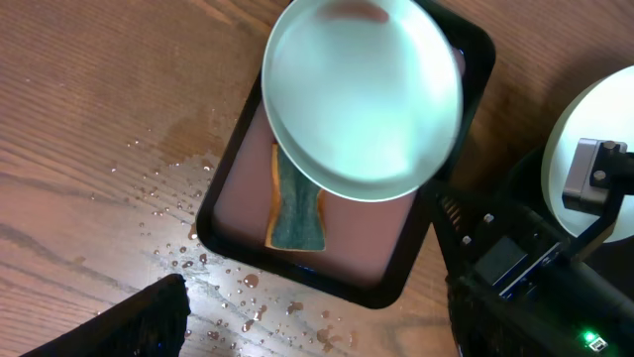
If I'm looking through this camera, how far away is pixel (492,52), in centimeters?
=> 31.0 cm.
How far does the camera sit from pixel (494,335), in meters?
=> 0.073 m.
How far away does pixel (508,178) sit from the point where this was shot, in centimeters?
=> 34.0 cm.
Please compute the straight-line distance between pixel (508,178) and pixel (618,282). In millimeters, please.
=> 198 mm.
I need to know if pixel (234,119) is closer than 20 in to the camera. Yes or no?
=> Yes.
